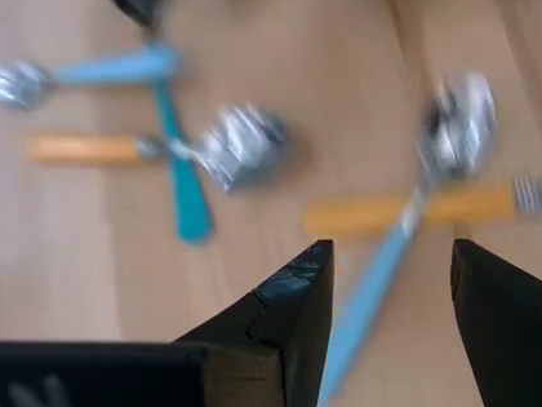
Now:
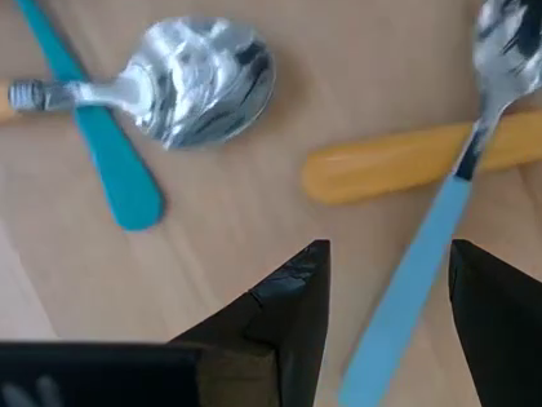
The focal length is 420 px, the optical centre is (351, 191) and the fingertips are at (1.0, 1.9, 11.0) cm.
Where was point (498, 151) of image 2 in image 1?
[431, 211]
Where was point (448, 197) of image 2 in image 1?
[392, 242]
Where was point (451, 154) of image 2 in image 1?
[398, 210]
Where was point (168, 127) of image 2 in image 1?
[224, 175]
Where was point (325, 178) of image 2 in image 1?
[316, 220]
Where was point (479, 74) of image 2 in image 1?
[420, 156]
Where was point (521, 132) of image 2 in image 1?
[447, 198]
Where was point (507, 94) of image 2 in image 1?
[436, 171]
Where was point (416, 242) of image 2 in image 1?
[367, 272]
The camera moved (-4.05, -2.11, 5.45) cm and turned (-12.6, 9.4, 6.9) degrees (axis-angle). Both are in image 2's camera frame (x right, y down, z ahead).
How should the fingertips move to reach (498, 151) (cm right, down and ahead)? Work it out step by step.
In image 1: (431, 211)
Lens distortion: small
Corrected for the turn = (431, 211) rotated by (12.6, -9.4, -6.9) degrees = (358, 113)
Parallax in x = 358 - 498 = -140 px
Pixels from centre = 358 - 351 = 7 px
Depth = (focal length × move right - pixels from centre × move ahead) / parallax = (420 × (-4.05) - 7 × 5.45) / (-140) = (-1701 - 38.15) / (-140) = -1739.15 / (-140) = 12.4 cm
Right of the camera = (x - centre x) × depth / focal length = (498 - 351) × 12.4 / 420 = 4.3 cm
Down from the camera = (y - centre y) × depth / focal length = (151 - 191) × 12.4 / 420 = -1.2 cm
Offset = (right, down, depth) - fingertips = (4.3, -1.2, 12.4) - (1.0, 1.9, 11.0) = (3.3, -3.1, 1.4) cm
Between the fingers? no
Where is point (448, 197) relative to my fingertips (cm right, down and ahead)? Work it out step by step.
In image 1: (392, 242)
Lens distortion: small
Corrected for the turn = (392, 242) rotated by (12.6, -9.4, -6.9) degrees = (323, 148)
Parallax in x = 323 - 448 = -125 px
Pixels from centre = 323 - 351 = -28 px
Depth = (focal length × move right - pixels from centre × move ahead) / parallax = (420 × (-4.05) - (-28) × 5.45) / (-125) = (-1701 - (-152.6)) / (-125) = -1548.4 / (-125) = 12.4 cm
Right of the camera = (x - centre x) × depth / focal length = (448 - 351) × 12.4 / 420 = 2.9 cm
Down from the camera = (y - centre y) × depth / focal length = (197 - 191) × 12.4 / 420 = 0.2 cm
Offset = (right, down, depth) - fingertips = (2.9, 0.2, 12.4) - (1.0, 1.9, 11.0) = (1.9, -1.7, 1.4) cm
Between the fingers? no
